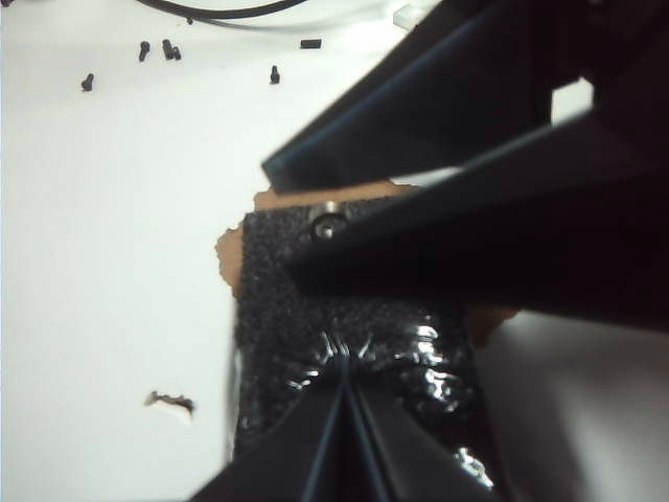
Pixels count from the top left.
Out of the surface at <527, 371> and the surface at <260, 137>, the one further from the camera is the surface at <260, 137>.
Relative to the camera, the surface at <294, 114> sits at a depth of 0.25 m.
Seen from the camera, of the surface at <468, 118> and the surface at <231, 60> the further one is the surface at <231, 60>.
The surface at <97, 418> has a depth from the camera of 0.17 m.
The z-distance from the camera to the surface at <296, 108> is 0.26 m.
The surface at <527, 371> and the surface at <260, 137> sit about 0.17 m from each other.
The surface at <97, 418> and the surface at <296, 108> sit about 0.17 m from each other.
